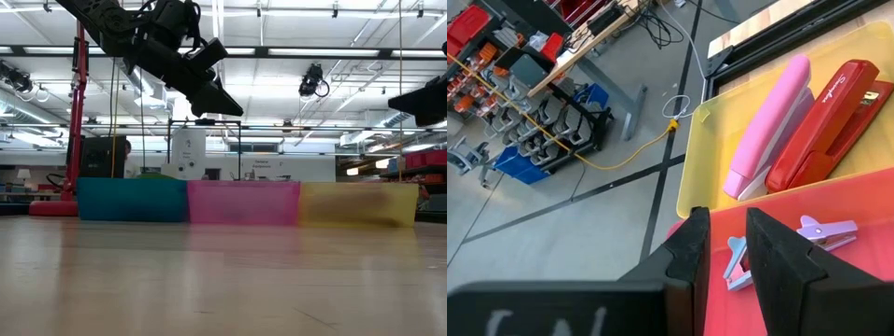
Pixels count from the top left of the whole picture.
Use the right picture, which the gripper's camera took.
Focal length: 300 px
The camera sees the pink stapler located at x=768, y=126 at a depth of 1.1 ft.
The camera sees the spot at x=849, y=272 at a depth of 0.2 ft.
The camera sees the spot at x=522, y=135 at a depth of 9.5 ft.
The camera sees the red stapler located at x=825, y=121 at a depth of 0.9 ft.
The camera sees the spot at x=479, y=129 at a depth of 16.5 ft.
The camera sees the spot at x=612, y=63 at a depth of 14.2 ft.
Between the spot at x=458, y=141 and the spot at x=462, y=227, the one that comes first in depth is the spot at x=462, y=227.
